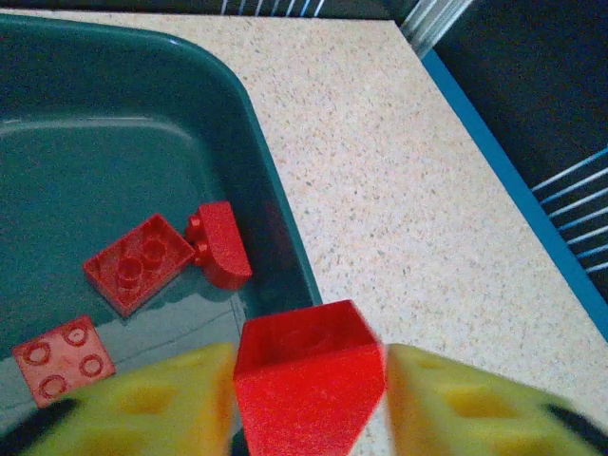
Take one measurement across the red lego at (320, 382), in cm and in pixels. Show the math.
Actual size ≈ 3.5 cm
Endpoints: (236, 399), (384, 370)
Size in the image = √((384 - 236)² + (399 - 370)²) = 151 px
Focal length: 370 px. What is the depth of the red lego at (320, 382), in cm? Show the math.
Depth = focal length · actual size / size in the image = 370 · 3.5 / 151 = 8.6 cm
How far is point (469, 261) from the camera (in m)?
0.34
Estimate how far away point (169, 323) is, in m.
0.21
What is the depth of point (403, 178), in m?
0.35
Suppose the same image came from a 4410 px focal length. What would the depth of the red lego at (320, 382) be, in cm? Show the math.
Depth = focal length · actual size / size in the image = 4410 · 3.5 / 151 = 102.2 cm
